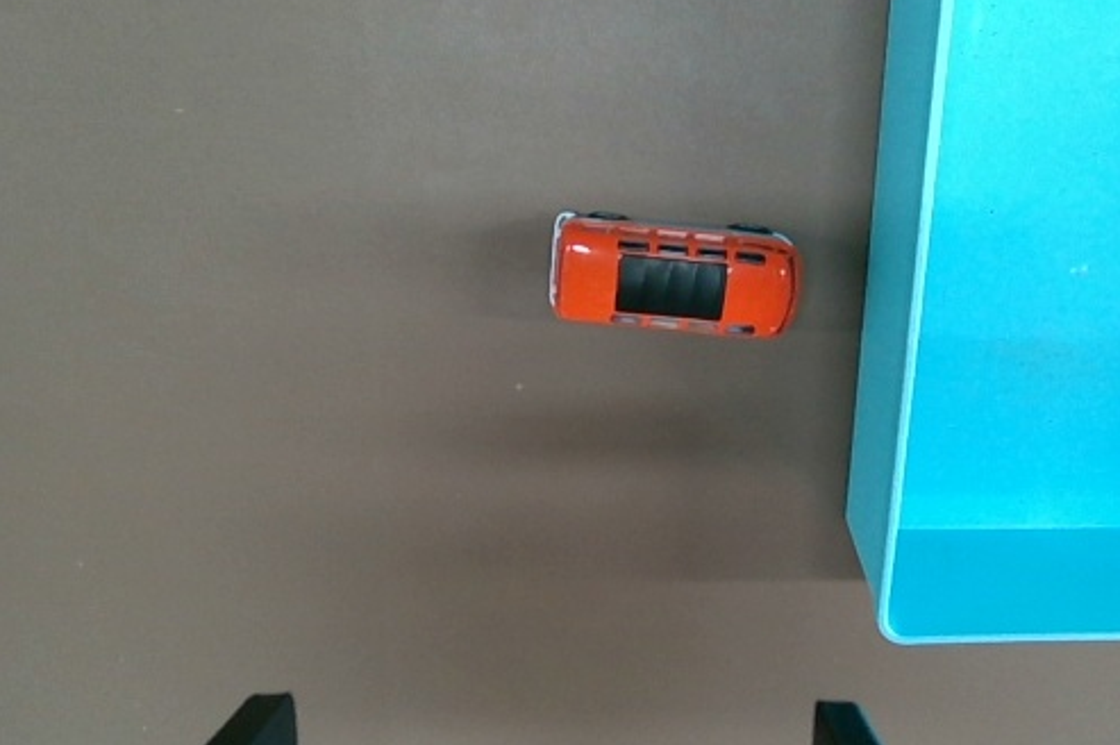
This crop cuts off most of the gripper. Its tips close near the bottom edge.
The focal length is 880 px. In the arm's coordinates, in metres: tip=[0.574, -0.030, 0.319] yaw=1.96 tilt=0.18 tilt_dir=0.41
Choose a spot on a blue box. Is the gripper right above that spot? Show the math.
Blue box: at (1098, 434)
Spot straight below the gripper: (591, 339)
Gap right in the image ~ 0.286 m
Gap up in the image ~ -0.059 m
Image right, in the arm's axes = (cos(yaw), sin(yaw)) = (cos(1.96), sin(1.96)) = (-0.379, 0.925)
Image up, in the arm's axes = (-sin(yaw), cos(yaw)) = (-0.925, -0.379)
Move = gap right * image right + gap up * image up = 0.286 * (-0.379, 0.925) + (-0.059) * (-0.925, -0.379) = (-0.054, 0.287) m
Goal = tip + move = (0.574, -0.030) + (-0.054, 0.287) = (0.520, 0.257) m
Length of the move = sqrt((-0.054)**2 + 0.287**2) = 0.292 m
Lined up (within 0.02 m)? 0.292 >= 0.02, so no
